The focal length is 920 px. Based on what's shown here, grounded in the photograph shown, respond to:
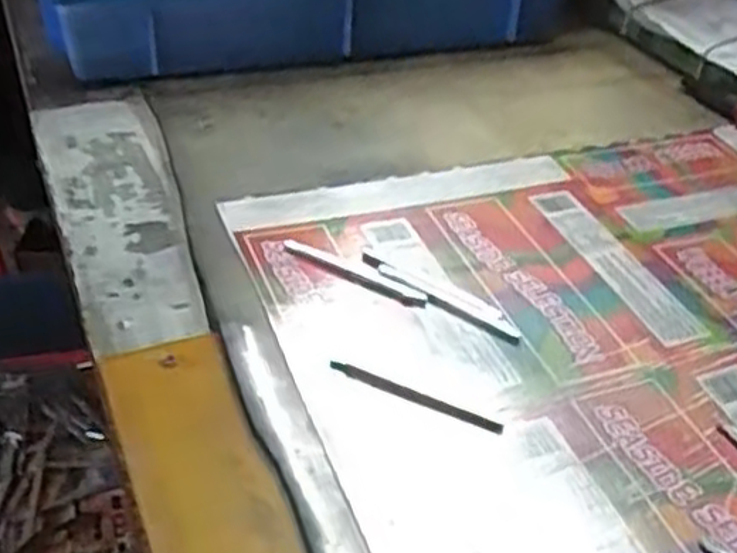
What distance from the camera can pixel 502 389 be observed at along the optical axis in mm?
443

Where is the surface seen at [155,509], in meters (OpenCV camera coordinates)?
(-0.087, 0.096, 0.386)

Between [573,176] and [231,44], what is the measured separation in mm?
271

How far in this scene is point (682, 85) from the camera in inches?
28.97

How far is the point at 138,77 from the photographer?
2.327ft

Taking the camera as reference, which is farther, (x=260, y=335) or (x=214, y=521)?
(x=260, y=335)

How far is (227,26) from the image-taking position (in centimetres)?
67.5

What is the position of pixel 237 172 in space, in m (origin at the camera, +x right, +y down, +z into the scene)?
(-0.084, -0.067, 0.603)

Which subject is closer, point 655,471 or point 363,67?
point 655,471

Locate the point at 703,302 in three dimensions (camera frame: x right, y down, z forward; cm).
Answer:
(18.7, 1.5, 50.2)

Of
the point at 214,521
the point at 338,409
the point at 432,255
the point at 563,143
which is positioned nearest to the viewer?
the point at 214,521

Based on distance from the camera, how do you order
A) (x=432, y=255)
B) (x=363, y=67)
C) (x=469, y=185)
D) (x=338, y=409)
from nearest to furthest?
(x=338, y=409) < (x=432, y=255) < (x=469, y=185) < (x=363, y=67)

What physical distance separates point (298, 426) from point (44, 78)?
403 mm

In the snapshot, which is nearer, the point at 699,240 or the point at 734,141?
the point at 699,240

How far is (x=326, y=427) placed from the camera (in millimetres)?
421

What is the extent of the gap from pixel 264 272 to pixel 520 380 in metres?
0.156

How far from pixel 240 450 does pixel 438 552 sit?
0.101 metres

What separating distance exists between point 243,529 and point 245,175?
28.2cm

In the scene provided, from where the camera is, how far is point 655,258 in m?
0.537

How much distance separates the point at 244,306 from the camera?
0.483 m

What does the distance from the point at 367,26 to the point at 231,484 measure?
435 millimetres

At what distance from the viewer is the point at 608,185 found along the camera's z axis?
60.4 cm

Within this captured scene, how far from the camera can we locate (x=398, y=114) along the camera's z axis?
2.177 ft
